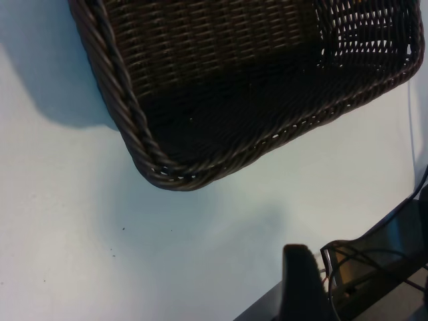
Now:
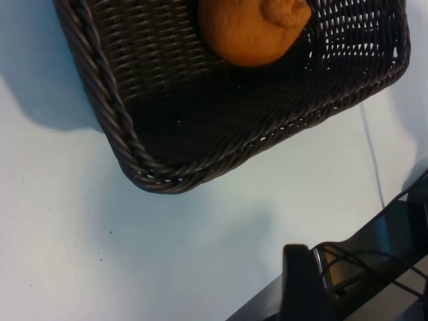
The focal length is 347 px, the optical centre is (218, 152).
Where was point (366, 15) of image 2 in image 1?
[379, 11]
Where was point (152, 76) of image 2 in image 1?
[165, 74]
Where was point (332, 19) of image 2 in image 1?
[344, 16]
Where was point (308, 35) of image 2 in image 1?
[321, 32]
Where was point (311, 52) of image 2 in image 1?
[323, 49]
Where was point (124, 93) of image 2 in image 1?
[136, 90]
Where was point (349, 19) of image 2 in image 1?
[362, 15]
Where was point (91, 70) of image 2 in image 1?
[107, 67]
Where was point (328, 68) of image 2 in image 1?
[341, 65]
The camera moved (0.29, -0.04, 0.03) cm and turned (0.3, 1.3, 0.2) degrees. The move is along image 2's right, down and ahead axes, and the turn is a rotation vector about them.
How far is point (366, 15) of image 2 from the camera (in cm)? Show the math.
Same point in image 1: (379, 11)
Lens distortion: small
Corrected for the turn = (379, 11) rotated by (-0.3, -1.3, -0.2) degrees = (369, 14)
Parallax in x = 369 − 366 = 3 px, too small to triangulate
Estimated depth ≈ 30.9 cm
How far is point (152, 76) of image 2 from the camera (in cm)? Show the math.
Same point in image 1: (165, 74)
Lens distortion: small
Corrected for the turn = (165, 74) rotated by (-0.3, -1.3, -0.2) degrees = (157, 76)
Parallax in x = 157 − 152 = 5 px, too small to triangulate
Estimated depth ≈ 26.3 cm
